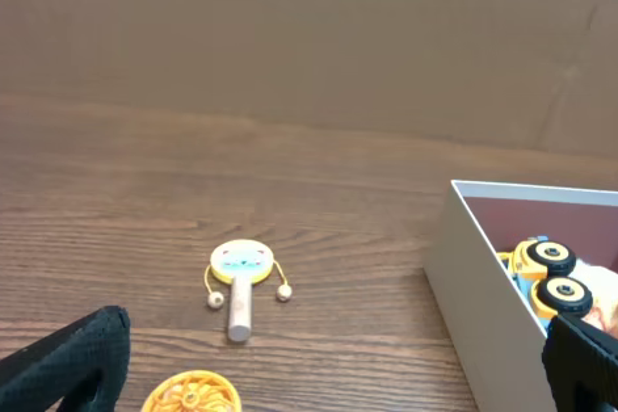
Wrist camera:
Is the wooden handle at (x=240, y=286) less than 10 centimetres from where the fingers end?
no
Should the TCP slide left or right to align with the round yellow lattice toy at (x=197, y=391)?
left
What is the remaining forward travel for the fingers to reach the round yellow lattice toy at (x=197, y=391)? I need it in cm. Round it. Don't use digits.
eight centimetres
